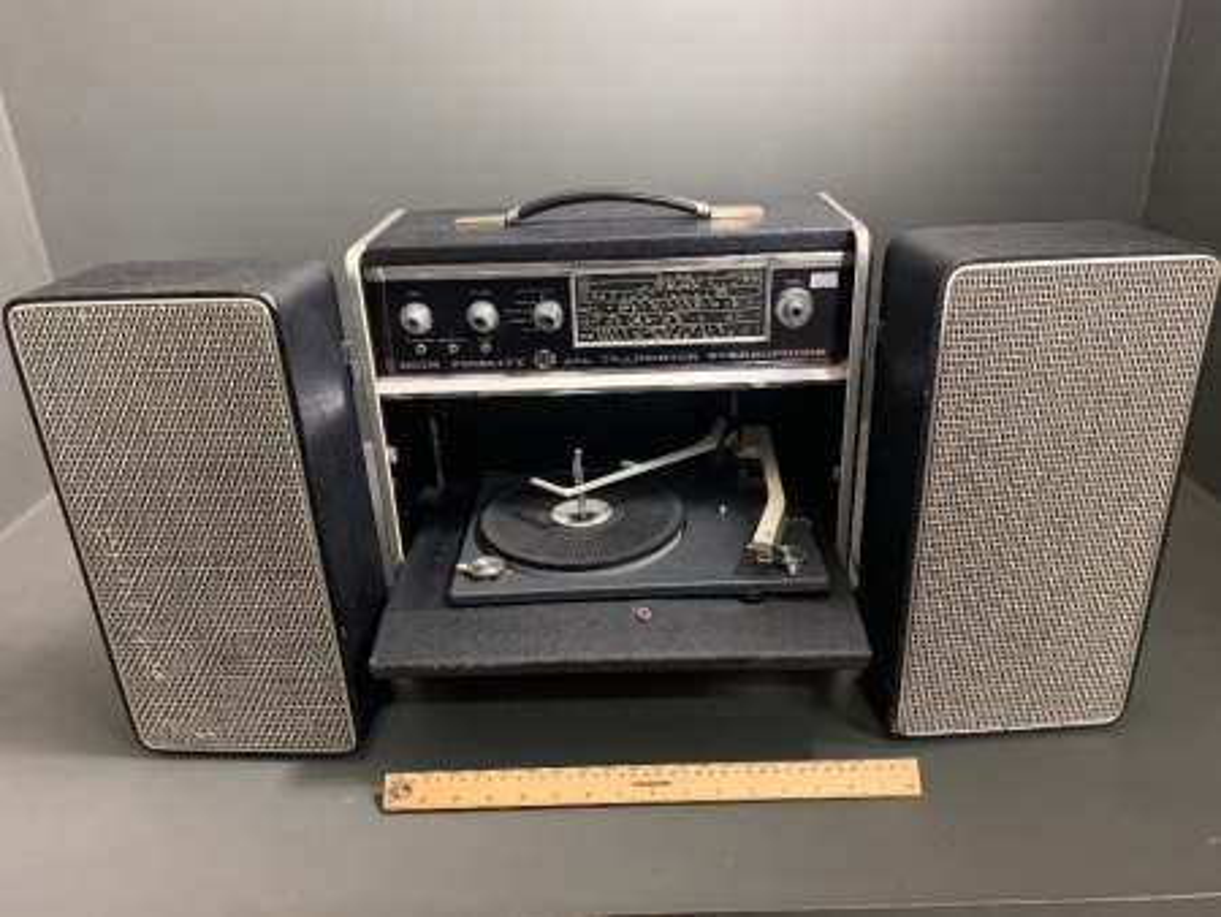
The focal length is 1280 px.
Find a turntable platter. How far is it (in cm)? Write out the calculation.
Position in the image: (584, 533)
Opposite edges: (481, 533), (685, 519)
Size in pixels = sqrt((685 - 481)^2 + (533 - 519)^2) = 204 px
Physical size: about 14.6 cm
Distance from the camera = focal length * physical size / size in pixels = 1280 * 14.6 / 204 = 91.6 cm
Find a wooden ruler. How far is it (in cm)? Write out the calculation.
Position in the image: (649, 785)
Opposite edges: (383, 796), (915, 779)
Size in pixels = sqrt((915 - 383)^2 + (796 - 779)^2) = 532 px
Physical size: about 34.4 cm
Distance from the camera = focal length * physical size / size in pixels = 1280 * 34.4 / 532 = 82.8 cm
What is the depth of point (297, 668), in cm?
84.8
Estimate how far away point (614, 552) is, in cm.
88.9
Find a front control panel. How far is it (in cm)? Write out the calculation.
Position in the image: (611, 316)
Opposite edges: (373, 326), (850, 310)
Size in pixels = sqrt((850 - 373)^2 + (326 - 310)^2) = 477 px
Physical size: about 32.8 cm
Distance from the camera = focal length * physical size / size in pixels = 1280 * 32.8 / 477 = 88.0 cm
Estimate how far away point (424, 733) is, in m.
0.892
